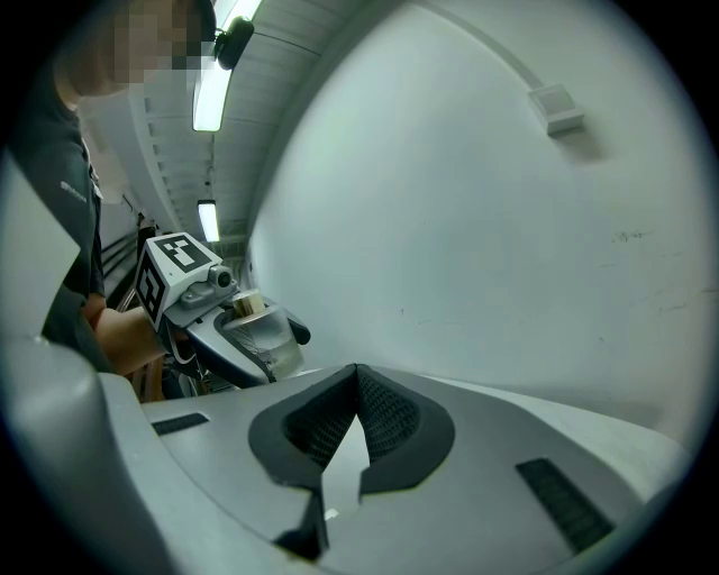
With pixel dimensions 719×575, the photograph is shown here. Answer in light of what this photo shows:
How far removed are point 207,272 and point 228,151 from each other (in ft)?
6.49

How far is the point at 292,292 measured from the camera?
1235mm

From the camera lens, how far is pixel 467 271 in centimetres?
35.7

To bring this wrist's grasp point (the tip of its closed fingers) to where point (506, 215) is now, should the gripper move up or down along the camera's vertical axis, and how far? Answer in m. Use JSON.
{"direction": "up", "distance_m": 0.197}

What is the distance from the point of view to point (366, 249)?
589 mm

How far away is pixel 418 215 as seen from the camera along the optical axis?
42.2 centimetres

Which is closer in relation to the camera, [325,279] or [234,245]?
[325,279]

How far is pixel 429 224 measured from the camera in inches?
15.93

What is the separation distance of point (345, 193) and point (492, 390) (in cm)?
79.6

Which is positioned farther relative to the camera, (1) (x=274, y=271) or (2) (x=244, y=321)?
(1) (x=274, y=271)

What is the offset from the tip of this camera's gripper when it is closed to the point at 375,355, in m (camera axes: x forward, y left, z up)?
(0.546, -0.071, -0.231)

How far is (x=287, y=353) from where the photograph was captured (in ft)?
0.50

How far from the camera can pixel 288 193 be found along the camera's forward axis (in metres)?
1.03

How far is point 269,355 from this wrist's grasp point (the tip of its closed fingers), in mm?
82

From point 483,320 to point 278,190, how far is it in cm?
153.0

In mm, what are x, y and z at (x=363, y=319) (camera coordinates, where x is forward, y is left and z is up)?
(669, -15, -138)

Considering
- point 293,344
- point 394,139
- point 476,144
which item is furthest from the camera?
point 394,139

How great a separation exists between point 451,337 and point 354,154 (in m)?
0.69

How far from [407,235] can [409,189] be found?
129mm

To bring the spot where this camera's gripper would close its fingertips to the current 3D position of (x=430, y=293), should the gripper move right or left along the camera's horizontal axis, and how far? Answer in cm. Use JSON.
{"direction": "right", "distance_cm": 20.0}

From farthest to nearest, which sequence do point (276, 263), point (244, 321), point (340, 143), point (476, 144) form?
point (276, 263) → point (340, 143) → point (476, 144) → point (244, 321)

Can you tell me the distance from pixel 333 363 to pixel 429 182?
39.06 inches

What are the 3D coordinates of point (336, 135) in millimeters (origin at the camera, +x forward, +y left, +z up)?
(588, 100, 647)

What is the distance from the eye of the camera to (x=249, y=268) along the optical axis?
9.807ft

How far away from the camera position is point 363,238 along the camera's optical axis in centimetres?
58.9

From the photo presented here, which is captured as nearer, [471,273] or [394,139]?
[471,273]

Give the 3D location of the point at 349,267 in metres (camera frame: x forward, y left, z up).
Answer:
(0.674, 0.039, 0.069)
